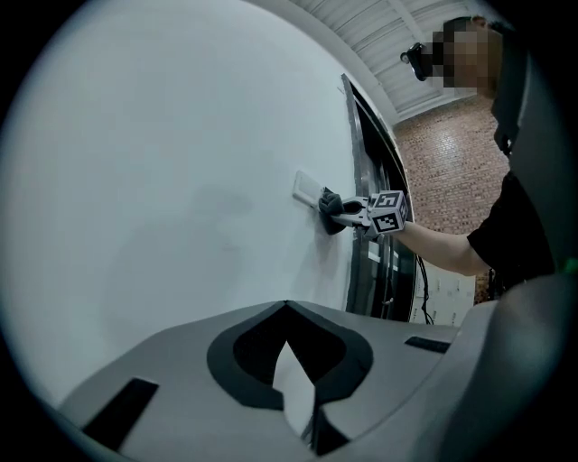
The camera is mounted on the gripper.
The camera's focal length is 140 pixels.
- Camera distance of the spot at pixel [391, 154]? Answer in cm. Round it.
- Looks like 124 cm.
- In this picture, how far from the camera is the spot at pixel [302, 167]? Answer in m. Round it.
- About 0.36 m.
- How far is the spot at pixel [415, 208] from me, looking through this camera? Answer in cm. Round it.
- The depth is 190 cm.
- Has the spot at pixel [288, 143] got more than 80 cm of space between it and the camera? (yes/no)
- no
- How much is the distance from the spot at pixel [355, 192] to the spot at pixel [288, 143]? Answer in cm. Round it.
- Approximately 35 cm.
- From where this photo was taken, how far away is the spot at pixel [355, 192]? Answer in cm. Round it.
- It's 53 cm away.
